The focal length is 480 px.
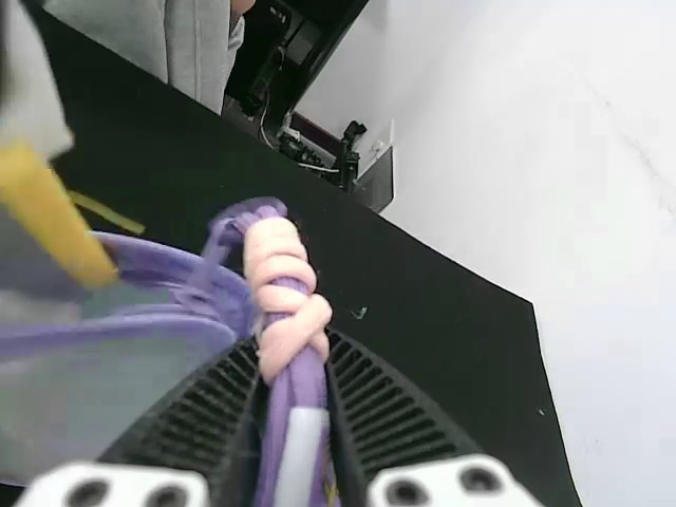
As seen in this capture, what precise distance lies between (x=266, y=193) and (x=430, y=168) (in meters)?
0.88

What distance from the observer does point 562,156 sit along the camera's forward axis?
89.1 cm

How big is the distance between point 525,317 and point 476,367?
16.5 centimetres

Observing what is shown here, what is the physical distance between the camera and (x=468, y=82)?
1318mm

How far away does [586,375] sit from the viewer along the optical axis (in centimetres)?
67.2

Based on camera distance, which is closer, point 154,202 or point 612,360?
point 154,202

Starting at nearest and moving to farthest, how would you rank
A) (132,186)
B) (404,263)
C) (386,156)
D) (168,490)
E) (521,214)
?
(168,490) < (132,186) < (404,263) < (521,214) < (386,156)

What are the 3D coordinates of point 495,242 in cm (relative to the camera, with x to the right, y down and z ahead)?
(32.9, -1.2, 95.4)

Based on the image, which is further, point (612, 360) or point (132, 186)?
point (612, 360)

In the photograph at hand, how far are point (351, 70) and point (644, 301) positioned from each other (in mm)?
1430

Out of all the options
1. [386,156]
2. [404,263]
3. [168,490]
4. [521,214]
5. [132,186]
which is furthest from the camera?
[386,156]

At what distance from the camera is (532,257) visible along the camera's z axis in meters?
0.85

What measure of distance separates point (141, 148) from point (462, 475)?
0.45 metres

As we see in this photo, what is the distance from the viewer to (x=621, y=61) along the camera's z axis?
0.85 meters

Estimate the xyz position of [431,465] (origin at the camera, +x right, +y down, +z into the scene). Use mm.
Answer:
(17, 36, 80)

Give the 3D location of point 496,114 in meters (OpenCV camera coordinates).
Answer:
(0.393, -0.317, 1.136)

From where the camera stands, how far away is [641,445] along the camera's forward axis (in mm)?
577

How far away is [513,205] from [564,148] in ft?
0.45

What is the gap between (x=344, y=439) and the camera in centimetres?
8.7

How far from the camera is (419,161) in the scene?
1382 mm

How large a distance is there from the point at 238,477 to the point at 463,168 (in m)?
1.16

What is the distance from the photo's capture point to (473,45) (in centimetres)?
137.6

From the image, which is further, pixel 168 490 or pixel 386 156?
pixel 386 156
